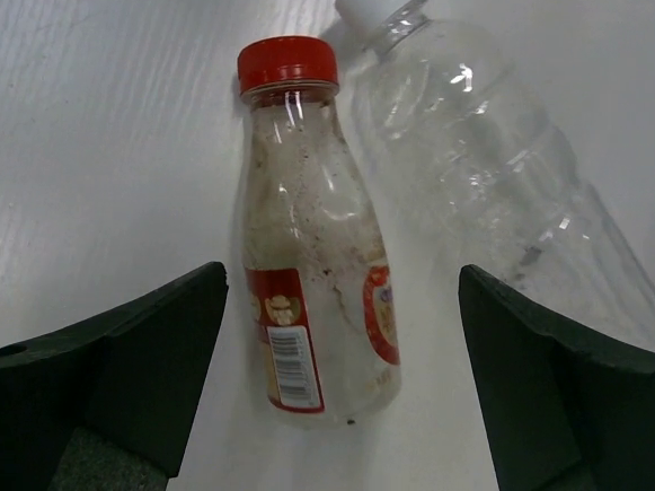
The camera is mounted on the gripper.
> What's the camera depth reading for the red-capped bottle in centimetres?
16.6 cm
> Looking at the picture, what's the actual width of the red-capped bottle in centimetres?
5.6 cm
